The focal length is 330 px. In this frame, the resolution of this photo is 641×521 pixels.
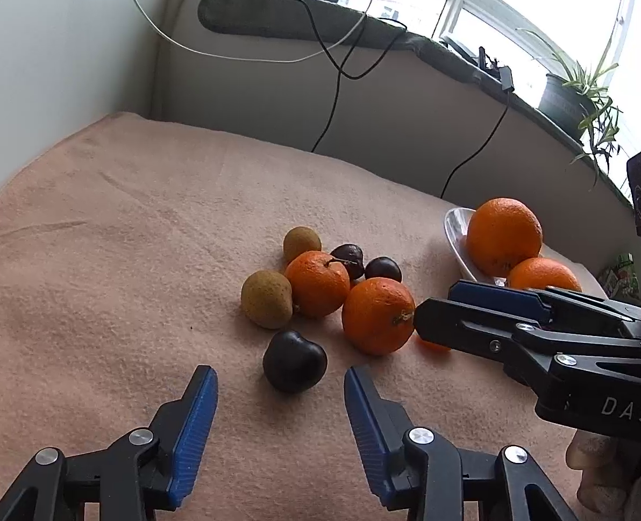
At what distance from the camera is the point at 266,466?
0.359 ft

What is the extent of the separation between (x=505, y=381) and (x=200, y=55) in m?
0.525

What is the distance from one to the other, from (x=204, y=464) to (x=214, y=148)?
284 millimetres

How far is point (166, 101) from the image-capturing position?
1.415 ft

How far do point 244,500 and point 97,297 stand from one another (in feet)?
0.390

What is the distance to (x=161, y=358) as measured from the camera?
0.418 ft

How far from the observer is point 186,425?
2.93 inches

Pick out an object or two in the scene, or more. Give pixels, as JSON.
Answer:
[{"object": "potted plant", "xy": [572, 91]}]

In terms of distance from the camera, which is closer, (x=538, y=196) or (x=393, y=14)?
(x=538, y=196)

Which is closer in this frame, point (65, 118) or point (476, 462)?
point (476, 462)

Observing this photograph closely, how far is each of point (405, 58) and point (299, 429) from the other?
19.13 inches

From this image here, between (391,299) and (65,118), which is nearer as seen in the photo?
(391,299)

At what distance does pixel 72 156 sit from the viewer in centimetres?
21.8

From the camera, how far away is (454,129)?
480mm

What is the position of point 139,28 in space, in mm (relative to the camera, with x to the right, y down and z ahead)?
(-212, -300, 290)

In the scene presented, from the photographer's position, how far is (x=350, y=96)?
444 millimetres

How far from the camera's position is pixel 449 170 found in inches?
20.63

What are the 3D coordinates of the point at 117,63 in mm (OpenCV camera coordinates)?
(-223, -238, 278)
